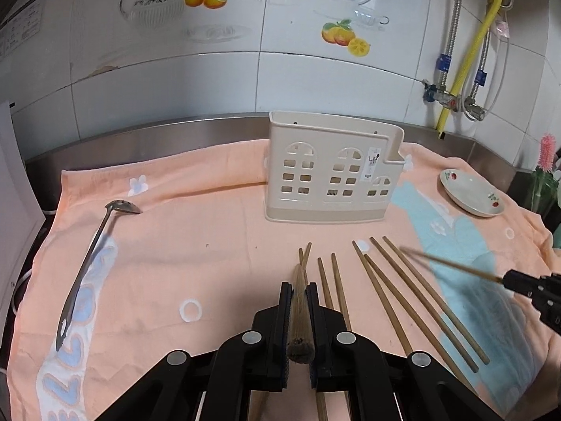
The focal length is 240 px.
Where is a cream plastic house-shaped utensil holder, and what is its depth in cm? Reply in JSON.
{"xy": [333, 168], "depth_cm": 29.8}
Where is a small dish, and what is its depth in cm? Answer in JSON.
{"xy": [469, 191], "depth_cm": 50.2}
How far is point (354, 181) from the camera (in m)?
0.315
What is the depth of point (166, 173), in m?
0.350
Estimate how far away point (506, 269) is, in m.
0.319
